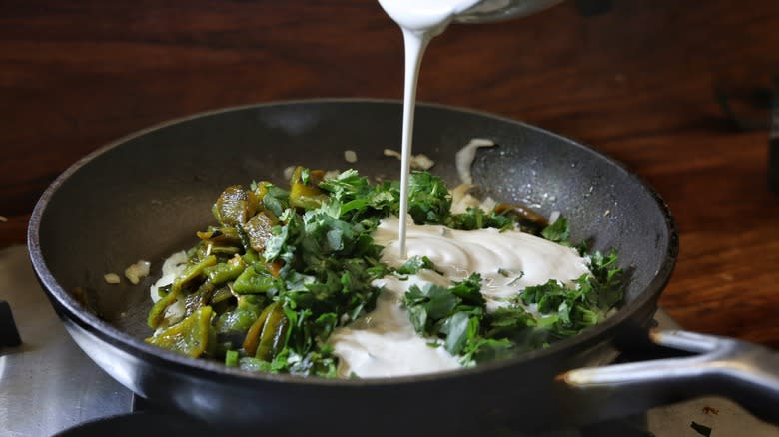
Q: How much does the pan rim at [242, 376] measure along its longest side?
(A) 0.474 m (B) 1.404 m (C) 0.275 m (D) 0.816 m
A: C
